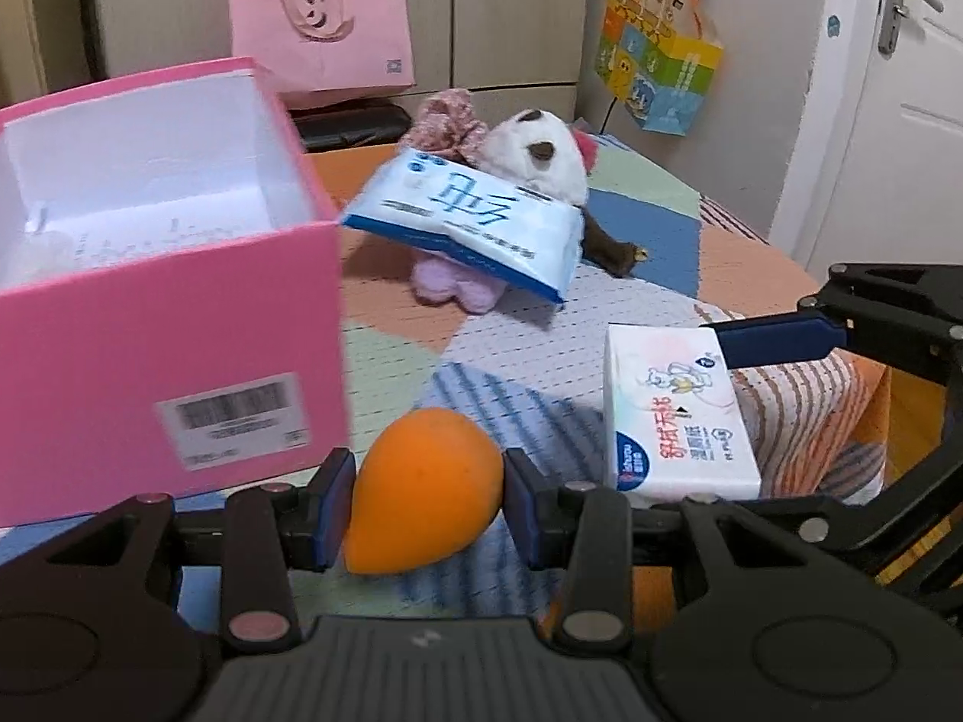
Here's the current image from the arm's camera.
How far from the pink box at (100, 310) is the blue tissue pack at (507, 230)? I need it in inches.
=> 8.0
How long is the blue tissue pack at (507, 230) at its longest point? I need it in inches.
=> 4.9
Determine whether the blue tissue pack at (507, 230) or the pink box at (100, 310) is closer to the camera.
=> pink box
